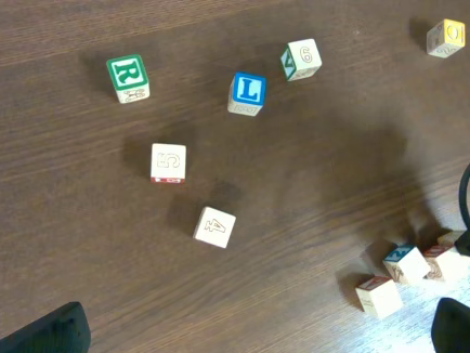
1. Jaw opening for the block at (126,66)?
approximately 0.031m
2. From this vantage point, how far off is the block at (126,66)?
approximately 0.316m
